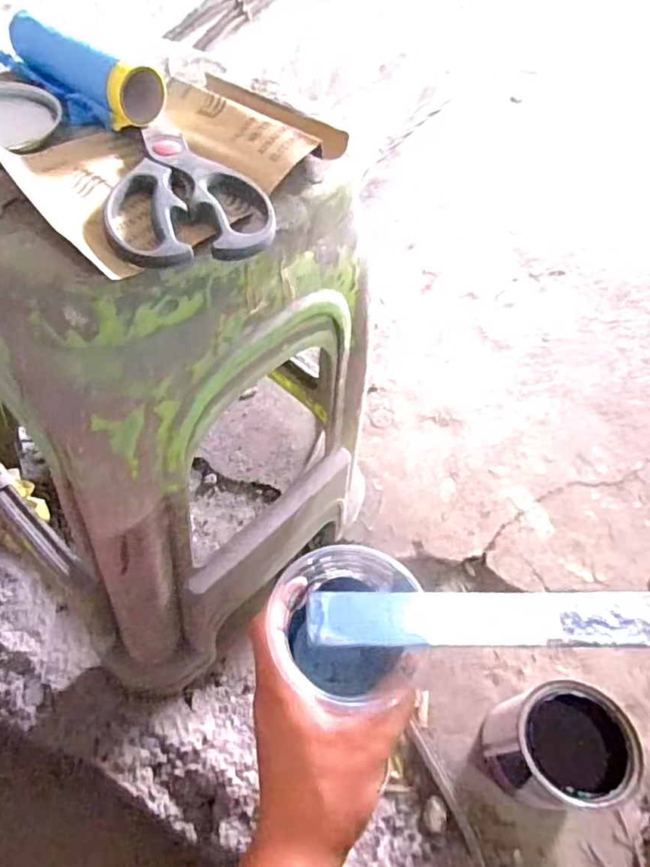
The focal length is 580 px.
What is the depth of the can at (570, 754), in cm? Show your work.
Opposite edges: (477, 744), (641, 744)
Physical size: about 16.6 cm
Size in pixels = 641 - 477 = 164 px
Distance = focal length * physical size / size in pixels = 580 * 16.6 / 164 = 58.7 cm
